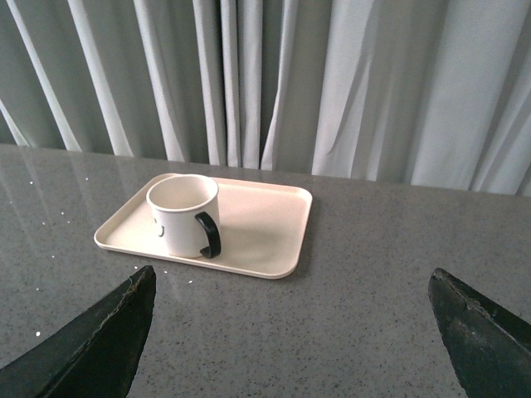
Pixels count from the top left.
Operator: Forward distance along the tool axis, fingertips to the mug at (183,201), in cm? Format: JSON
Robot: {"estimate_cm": 35.2}
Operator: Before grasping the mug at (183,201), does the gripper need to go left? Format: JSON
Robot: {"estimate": true}
